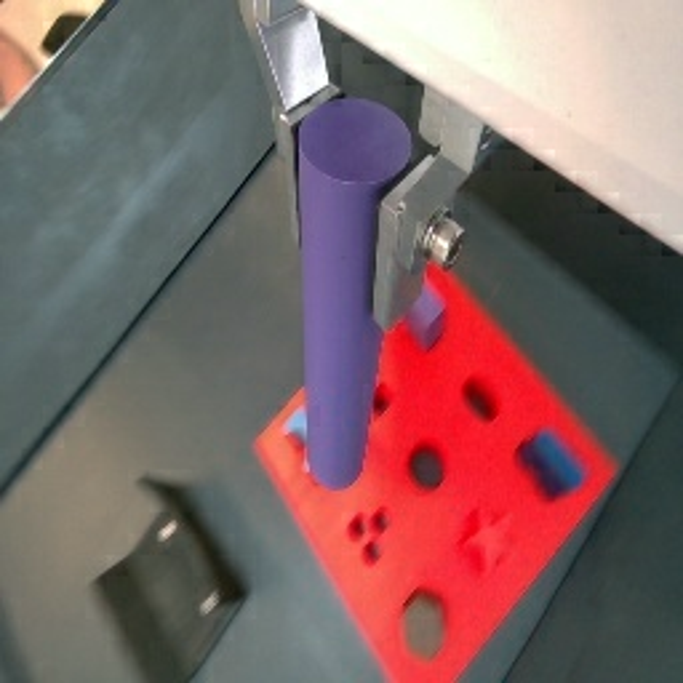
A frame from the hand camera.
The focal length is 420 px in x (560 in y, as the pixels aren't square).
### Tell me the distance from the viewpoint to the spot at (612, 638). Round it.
Roughly 13 inches.

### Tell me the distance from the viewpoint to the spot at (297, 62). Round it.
Roughly 5 inches.

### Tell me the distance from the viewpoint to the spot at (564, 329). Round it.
Roughly 17 inches.

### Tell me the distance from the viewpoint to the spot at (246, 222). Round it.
Roughly 21 inches.

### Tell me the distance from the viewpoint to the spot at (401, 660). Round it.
Roughly 13 inches.

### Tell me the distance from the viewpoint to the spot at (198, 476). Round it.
Roughly 18 inches.

